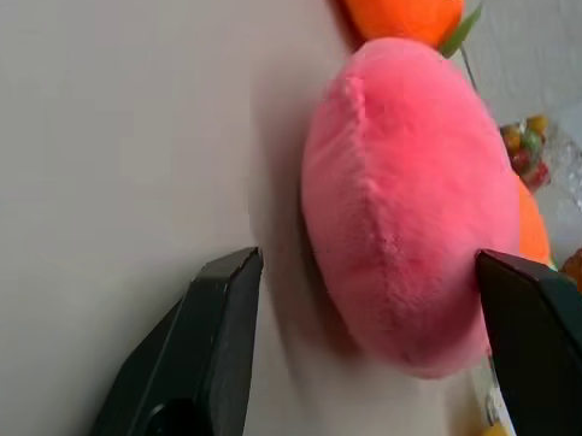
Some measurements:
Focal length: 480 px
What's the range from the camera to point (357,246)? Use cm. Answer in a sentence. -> In this image, the depth of point (357,246) is roughly 10.1 centimetres.
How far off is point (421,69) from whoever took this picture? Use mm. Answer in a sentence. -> Point (421,69) lies at roughly 113 millimetres from the camera.
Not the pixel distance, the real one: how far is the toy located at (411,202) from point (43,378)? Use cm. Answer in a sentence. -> The distance from the toy located at (411,202) to point (43,378) is 7.3 centimetres.
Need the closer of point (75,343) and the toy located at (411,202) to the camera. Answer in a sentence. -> Between the toy located at (411,202) and point (75,343), the nearer to the camera turns out to be point (75,343).
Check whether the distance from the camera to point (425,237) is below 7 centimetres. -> no
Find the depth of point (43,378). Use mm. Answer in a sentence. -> From the lens, point (43,378) is about 70 millimetres away.
